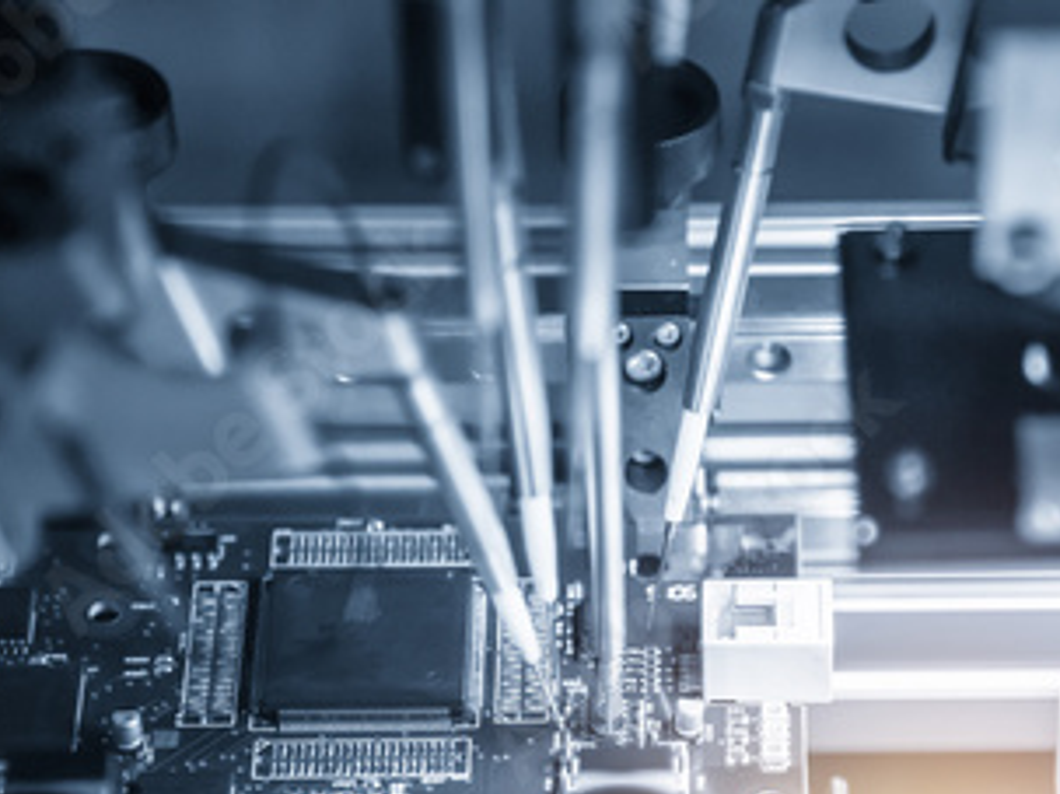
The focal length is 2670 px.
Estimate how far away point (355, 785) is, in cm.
25.2
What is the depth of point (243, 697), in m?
0.26
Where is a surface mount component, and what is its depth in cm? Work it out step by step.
Pixel: (369, 648)
Edges: (257, 648), (481, 645)
Apparent size = √((481 - 257)² + (648 - 645)²) = 224 px
True size ≈ 2.2 cm
Depth = focal length × true size / apparent size = 2670 × 2.2 / 224 = 26.2 cm
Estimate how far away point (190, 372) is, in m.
0.26
